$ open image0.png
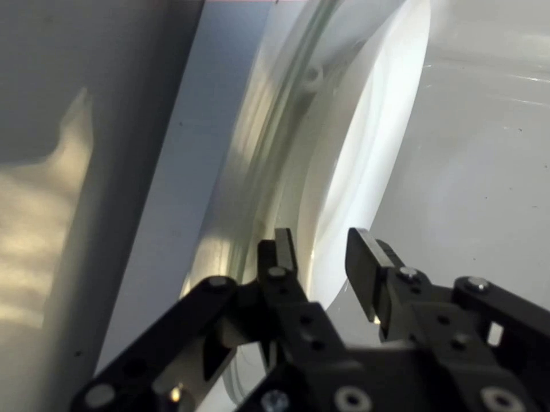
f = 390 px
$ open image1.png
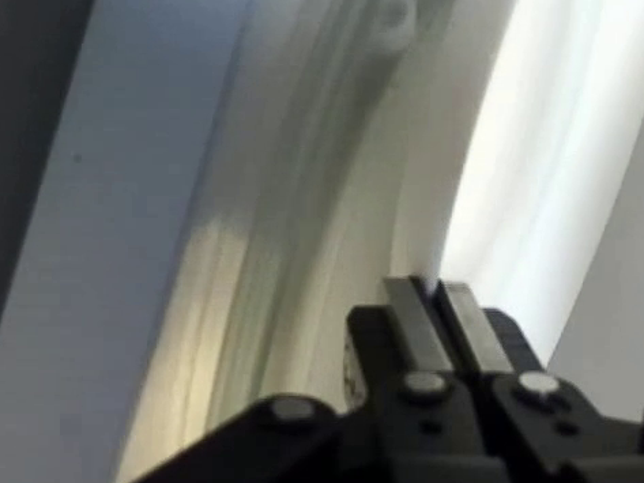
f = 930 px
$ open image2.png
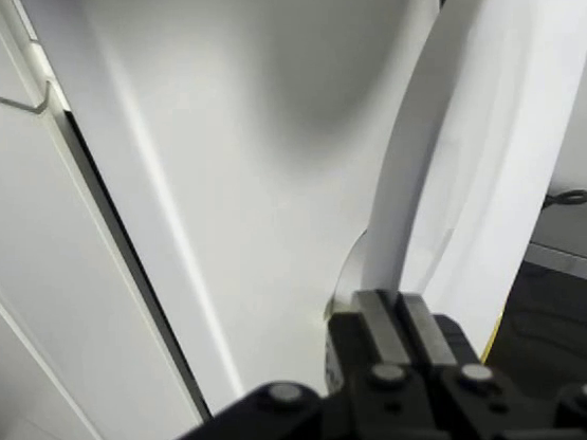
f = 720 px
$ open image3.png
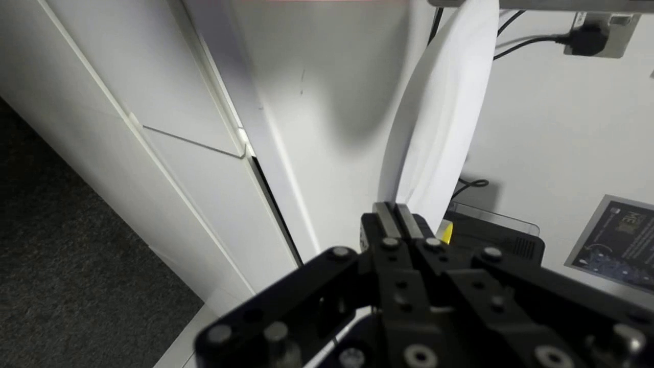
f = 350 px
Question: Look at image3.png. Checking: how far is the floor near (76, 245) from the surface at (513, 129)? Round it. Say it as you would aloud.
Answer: one hundred twenty-four centimetres

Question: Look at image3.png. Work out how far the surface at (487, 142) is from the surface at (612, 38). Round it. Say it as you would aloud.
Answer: thirty-one centimetres

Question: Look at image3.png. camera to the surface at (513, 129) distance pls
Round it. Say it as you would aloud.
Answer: seventy-nine centimetres

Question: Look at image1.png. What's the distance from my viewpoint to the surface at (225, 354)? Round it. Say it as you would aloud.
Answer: fifteen centimetres

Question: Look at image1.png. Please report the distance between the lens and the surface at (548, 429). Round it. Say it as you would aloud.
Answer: twelve centimetres

